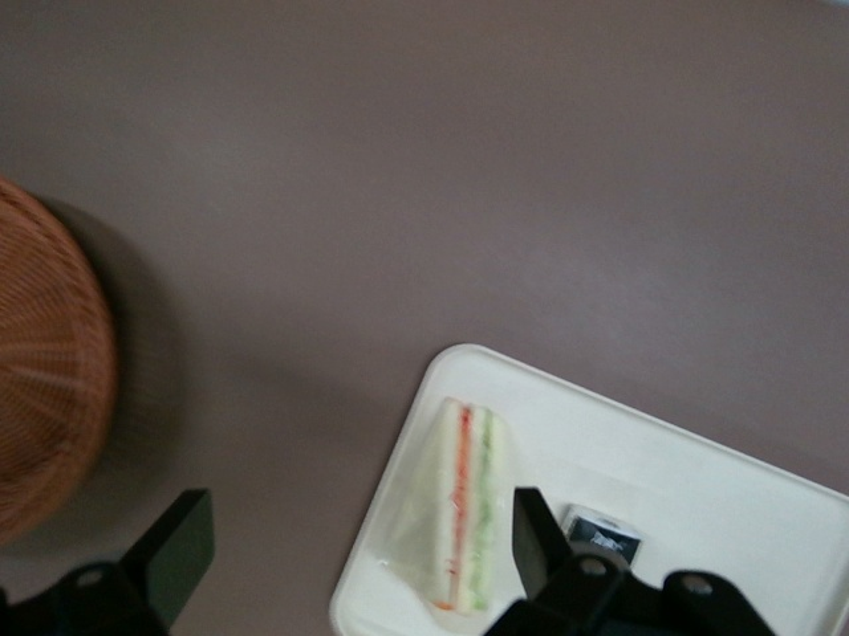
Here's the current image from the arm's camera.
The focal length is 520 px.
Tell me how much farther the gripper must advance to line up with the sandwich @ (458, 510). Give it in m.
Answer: It's 0.222 m.
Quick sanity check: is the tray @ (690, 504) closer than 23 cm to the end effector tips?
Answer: Nope.
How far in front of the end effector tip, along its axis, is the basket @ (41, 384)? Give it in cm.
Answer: 23.6 cm ahead.
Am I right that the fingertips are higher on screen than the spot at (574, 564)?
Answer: Yep.
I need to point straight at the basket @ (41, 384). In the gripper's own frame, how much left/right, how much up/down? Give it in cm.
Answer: You'd move 28.9 cm left and 3.4 cm down.
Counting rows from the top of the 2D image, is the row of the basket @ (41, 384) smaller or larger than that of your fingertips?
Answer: The row number is smaller for the basket @ (41, 384).
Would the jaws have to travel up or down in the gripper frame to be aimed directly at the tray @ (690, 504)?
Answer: Shift down.
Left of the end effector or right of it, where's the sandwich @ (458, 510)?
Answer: The answer is right.
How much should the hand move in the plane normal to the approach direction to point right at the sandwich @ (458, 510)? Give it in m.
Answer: Move 0.037 m right and 0.133 m down.
